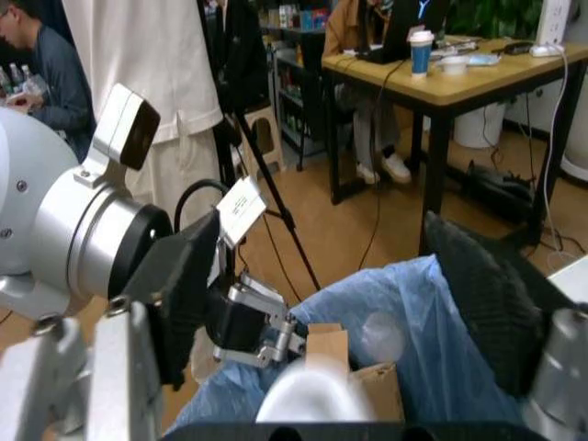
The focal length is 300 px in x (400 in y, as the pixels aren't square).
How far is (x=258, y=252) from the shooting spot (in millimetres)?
1871

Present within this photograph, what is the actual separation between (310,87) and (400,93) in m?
0.91

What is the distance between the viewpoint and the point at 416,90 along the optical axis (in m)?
1.12

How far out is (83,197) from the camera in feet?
0.75

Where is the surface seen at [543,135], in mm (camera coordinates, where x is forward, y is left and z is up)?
(2285, -1949, 512)

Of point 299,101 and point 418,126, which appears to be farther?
point 299,101

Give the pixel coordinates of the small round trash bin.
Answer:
(413,349)

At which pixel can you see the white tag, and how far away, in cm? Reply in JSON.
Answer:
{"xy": [243, 208], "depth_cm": 22.6}

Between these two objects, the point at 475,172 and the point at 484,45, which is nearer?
the point at 484,45

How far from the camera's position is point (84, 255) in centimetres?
22.6

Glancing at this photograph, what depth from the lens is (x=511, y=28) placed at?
6.344ft

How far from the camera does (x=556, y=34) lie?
3.819 ft

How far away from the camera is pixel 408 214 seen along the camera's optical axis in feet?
6.29

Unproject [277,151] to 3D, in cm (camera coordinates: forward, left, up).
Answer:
(263.6, 12.8, 47.9)

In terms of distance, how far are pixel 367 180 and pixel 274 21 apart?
6.038 ft

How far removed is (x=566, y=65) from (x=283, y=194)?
5.444ft

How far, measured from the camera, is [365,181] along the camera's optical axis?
2148 mm

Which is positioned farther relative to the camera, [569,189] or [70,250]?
[569,189]

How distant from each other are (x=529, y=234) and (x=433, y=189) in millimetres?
772
